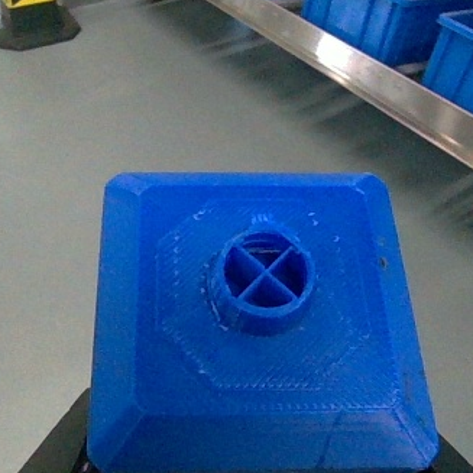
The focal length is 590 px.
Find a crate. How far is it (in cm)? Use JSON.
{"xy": [382, 2], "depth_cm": 141.8}
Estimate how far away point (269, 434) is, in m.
0.070
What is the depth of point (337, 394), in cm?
7.2
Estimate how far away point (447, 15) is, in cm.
130.9
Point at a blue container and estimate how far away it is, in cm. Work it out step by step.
Location: (261, 379)
Edges: (94, 339), (417, 339)
Size in the image = 417 − 94 = 323 px
Real size ≈ 4.2 cm
Distance = focal length × real size ÷ size in the image = 590 × 4.2 ÷ 323 = 7.7 cm
